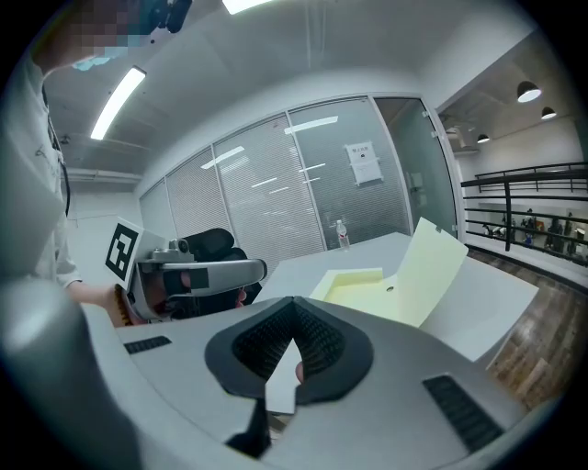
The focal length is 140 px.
Operator: which is deeper point (397, 170) or point (184, 282)
Robot: Point (397, 170), I'd say.
Operator: What distance is point (224, 270) from the camera at? In cm, please.
Robot: It's 12.5 cm away.
Operator: depth of point (373, 137)
In cm, please.
Robot: I'd estimate 127.9 cm.
Operator: From where the camera is, is point (209, 322) the more distant one compared to point (222, 269)? (Y/N)
Robot: N
Operator: Please report the distance between the lens and point (352, 329). In cm, please.
Robot: 6.2 cm from the camera.
Operator: Point (224, 270) from point (222, 269), distance? In cm, please.
Robot: ~0.2 cm
